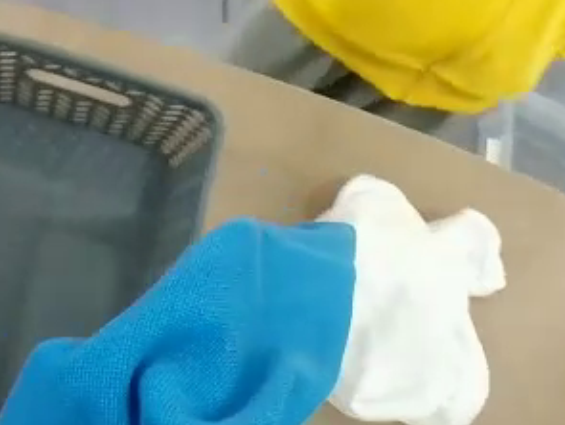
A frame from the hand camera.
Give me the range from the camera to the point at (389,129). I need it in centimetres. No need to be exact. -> It's roughly 72 cm from the lens.
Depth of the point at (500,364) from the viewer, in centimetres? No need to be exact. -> About 73 cm from the camera.
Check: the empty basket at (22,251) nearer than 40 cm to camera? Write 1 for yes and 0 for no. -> 0
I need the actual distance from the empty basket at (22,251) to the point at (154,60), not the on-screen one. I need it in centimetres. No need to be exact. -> It comes to 22 cm.
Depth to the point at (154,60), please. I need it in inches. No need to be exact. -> About 25 in.
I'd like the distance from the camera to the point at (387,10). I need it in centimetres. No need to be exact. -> Depth: 74 cm.
